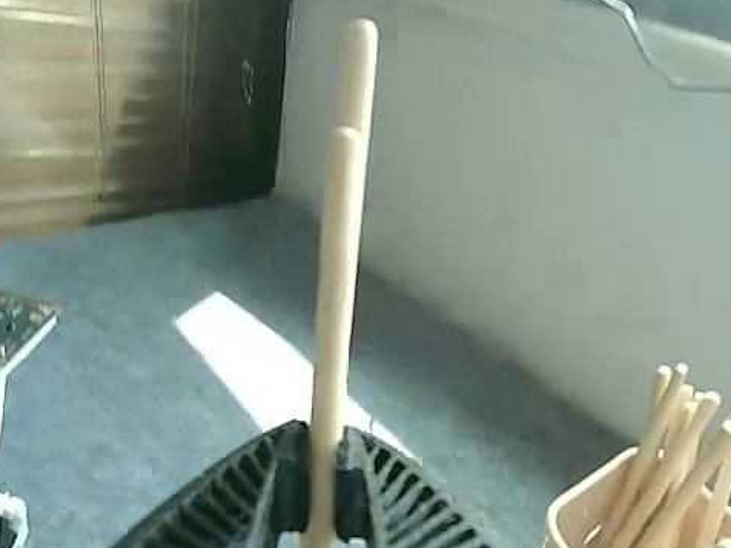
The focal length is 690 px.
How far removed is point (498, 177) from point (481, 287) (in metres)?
0.099

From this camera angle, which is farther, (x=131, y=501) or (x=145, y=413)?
(x=145, y=413)

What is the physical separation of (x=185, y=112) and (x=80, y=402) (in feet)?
1.171

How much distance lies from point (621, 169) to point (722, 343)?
0.136m

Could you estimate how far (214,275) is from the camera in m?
0.649

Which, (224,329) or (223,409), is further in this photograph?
(224,329)

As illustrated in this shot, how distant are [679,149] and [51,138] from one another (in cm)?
55.0

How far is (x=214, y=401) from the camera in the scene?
1.622 ft

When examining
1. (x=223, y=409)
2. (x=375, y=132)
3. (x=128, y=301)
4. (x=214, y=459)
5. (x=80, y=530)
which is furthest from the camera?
(x=375, y=132)

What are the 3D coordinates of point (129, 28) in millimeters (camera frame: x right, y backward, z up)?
(-220, -661, 228)

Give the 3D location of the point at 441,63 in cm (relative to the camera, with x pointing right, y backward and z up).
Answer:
(6.4, -59.3, 17.6)

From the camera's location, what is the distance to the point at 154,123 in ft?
2.345

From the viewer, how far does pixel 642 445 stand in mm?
254

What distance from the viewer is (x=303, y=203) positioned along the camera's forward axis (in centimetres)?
79.1

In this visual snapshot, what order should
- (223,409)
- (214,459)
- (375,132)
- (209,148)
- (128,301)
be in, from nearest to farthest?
1. (214,459)
2. (223,409)
3. (128,301)
4. (375,132)
5. (209,148)

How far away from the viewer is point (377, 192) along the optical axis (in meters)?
0.691

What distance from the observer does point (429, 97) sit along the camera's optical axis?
61.2cm

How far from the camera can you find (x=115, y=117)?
694 millimetres

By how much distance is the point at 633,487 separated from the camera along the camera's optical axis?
254 millimetres

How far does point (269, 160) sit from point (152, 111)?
0.468ft

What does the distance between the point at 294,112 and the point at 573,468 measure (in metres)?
0.477

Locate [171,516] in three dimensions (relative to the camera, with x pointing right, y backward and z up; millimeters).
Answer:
(-27, -93, -33)

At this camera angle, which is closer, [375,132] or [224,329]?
[224,329]
